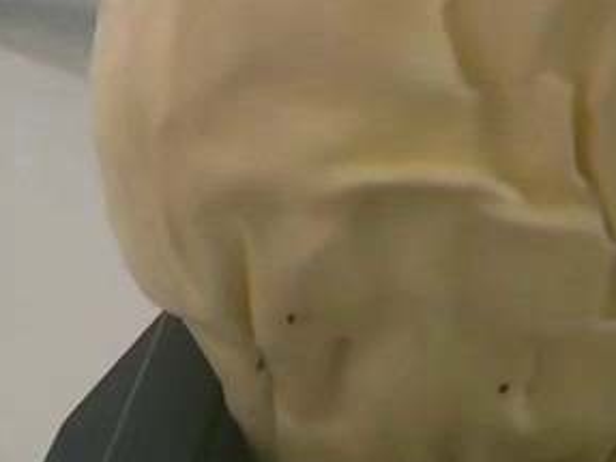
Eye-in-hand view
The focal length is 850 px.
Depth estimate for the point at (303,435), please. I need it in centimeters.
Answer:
I'd estimate 6.4 cm.
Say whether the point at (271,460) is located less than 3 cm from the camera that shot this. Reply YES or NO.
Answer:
NO
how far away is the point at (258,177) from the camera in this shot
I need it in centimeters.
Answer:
5.9 cm or so.
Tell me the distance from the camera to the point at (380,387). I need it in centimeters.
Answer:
It's about 6.0 cm away.
